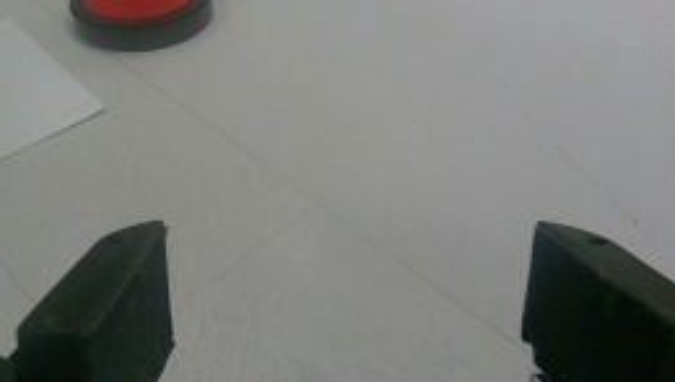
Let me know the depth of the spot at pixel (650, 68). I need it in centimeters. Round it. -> That's 27 cm.
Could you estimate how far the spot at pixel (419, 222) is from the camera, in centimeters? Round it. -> It's roughly 19 cm from the lens.
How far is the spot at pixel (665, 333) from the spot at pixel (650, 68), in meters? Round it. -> roughly 0.23 m
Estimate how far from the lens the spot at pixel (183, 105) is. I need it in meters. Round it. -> Roughly 0.23 m.
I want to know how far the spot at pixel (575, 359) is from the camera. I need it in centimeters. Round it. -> I'd estimate 9 cm.
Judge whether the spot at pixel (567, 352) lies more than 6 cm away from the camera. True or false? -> True
